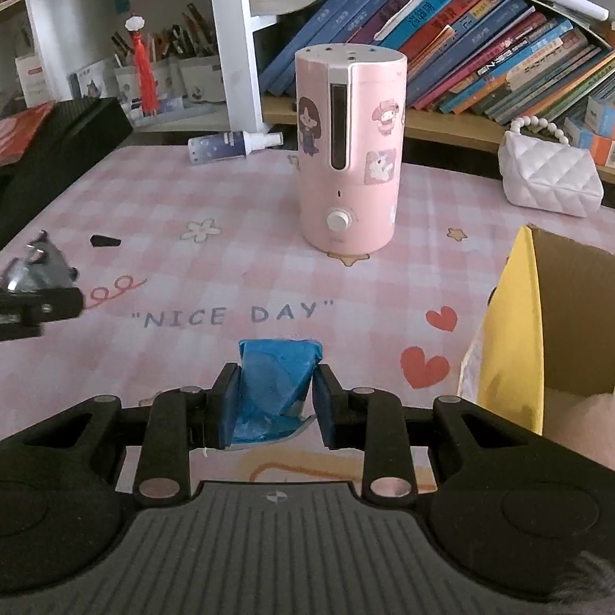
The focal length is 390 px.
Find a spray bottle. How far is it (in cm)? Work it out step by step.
Location: (231, 145)
Endpoints: (188, 152), (282, 136)
Apparent span = √((282 − 188)² + (152 − 136)²) = 95 px
True span ≈ 11.9 cm
Distance from the camera = focal length × true span ÷ apparent span = 390 × 11.9 ÷ 95 = 48.9 cm
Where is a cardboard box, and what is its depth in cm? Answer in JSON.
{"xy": [605, 330], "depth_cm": 16.1}
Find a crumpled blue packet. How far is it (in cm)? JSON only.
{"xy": [273, 383], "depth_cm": 13.0}
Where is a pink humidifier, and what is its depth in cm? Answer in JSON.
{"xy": [349, 156], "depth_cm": 26.2}
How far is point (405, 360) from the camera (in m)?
0.252
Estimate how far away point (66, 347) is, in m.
0.279
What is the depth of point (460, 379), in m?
0.228
